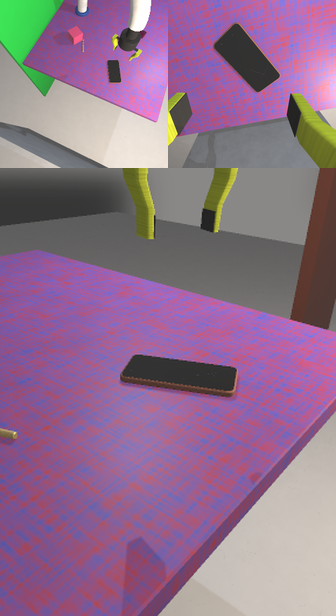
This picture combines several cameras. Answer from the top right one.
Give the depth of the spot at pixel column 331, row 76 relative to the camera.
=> Around 0.274 meters
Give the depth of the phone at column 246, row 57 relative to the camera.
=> Around 0.247 meters
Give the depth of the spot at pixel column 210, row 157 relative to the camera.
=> Around 0.667 meters
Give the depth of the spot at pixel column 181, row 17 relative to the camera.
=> Around 0.222 meters
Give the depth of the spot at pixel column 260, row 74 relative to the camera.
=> Around 0.263 meters
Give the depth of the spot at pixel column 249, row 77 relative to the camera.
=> Around 0.266 meters
